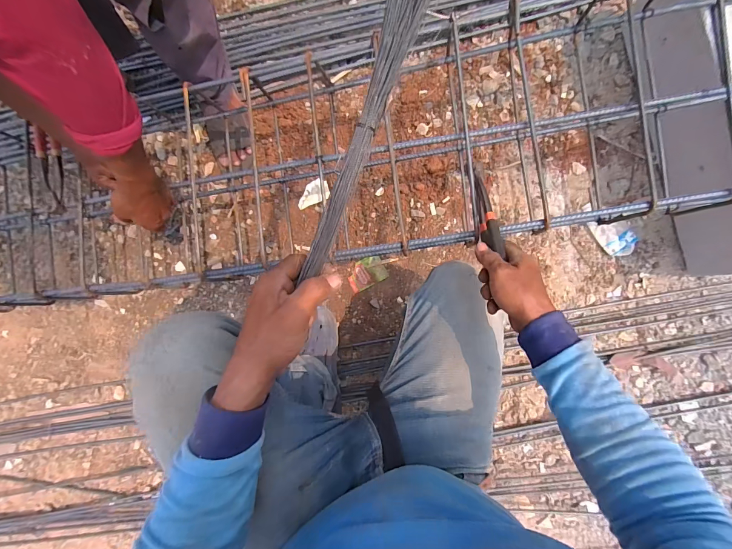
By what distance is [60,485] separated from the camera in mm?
846

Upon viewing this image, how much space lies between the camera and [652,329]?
0.722 m

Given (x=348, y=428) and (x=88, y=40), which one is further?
(x=348, y=428)

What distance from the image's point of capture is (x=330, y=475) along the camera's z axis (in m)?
0.407

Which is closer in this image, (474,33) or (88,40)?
(88,40)

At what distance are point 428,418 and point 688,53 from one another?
80.4cm

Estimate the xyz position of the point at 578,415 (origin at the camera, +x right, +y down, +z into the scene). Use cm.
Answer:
(21.3, 14.1, 33.8)

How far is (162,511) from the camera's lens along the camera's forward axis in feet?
0.925

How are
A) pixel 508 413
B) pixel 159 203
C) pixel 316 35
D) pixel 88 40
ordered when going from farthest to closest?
1. pixel 316 35
2. pixel 508 413
3. pixel 159 203
4. pixel 88 40

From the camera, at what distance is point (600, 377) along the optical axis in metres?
0.334

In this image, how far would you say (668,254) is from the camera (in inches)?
28.48

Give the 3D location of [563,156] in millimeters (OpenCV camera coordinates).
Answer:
(447, -268, 767)

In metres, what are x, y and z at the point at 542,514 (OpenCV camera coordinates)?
(0.378, 0.516, 0.727)

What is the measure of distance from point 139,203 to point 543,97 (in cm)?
86.0

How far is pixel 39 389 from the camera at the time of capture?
884mm

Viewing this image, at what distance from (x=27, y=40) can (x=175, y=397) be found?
33.9 cm

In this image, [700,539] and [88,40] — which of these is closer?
[700,539]

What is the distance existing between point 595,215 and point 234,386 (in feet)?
1.989

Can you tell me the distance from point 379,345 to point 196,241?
516mm

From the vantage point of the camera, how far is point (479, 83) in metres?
0.799

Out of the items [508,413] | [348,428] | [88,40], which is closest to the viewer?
[88,40]

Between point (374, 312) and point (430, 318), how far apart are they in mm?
284

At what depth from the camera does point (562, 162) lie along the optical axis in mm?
767
